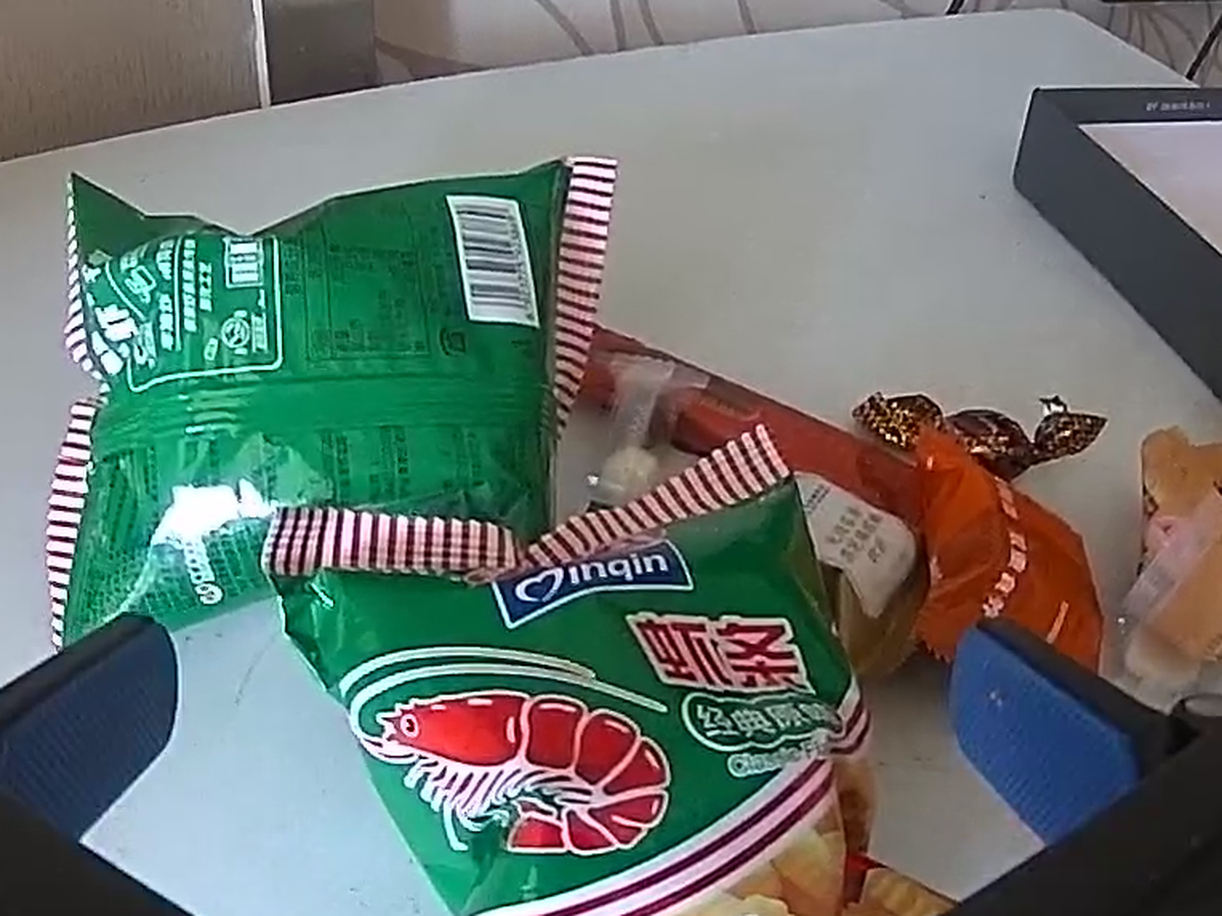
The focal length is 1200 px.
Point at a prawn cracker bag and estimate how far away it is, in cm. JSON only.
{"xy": [611, 729], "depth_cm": 16.8}
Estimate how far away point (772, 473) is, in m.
0.253
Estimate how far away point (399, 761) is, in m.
0.181
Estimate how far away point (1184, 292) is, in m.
0.355
